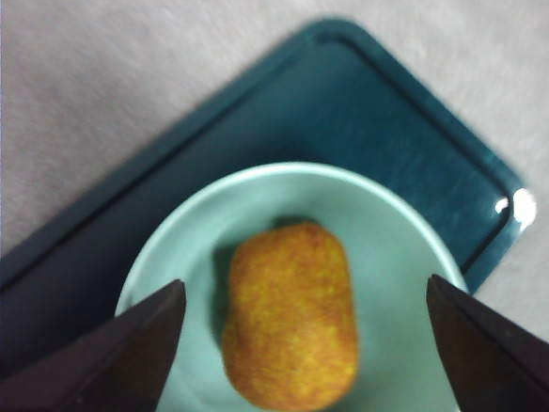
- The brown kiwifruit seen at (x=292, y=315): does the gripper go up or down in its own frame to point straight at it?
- down
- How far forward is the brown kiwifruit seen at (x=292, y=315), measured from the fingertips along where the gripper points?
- 2.6 centimetres
